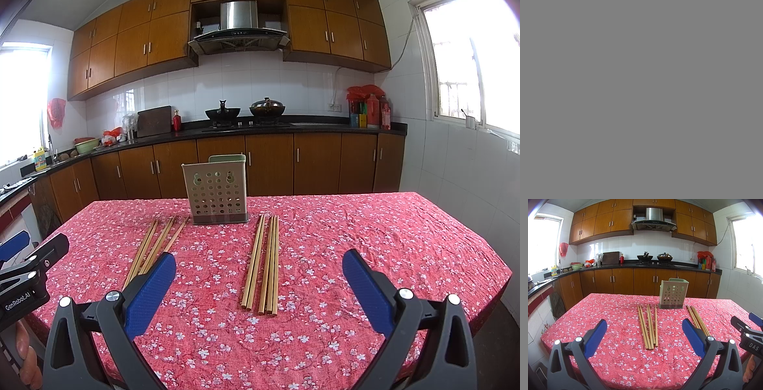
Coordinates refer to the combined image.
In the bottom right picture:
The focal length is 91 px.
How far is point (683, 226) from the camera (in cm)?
136.1
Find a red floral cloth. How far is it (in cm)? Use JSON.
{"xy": [619, 316], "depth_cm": 37.5}
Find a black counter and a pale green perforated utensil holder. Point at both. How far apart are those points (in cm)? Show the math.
Black counter: pixel (645, 265), depth ≈ 156.0 cm
Pale green perforated utensil holder: pixel (672, 293), depth ≈ 42.3 cm
Gap across the image ≈ 54.2 cm
Depth gap = 156.0 − 42.3 = 113.7 cm
Total distance = √(gap across the image² + depth gap²) = √(54.2² + 113.7²) = 126.0 cm
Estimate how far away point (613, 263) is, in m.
1.921
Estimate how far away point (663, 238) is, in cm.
180.5
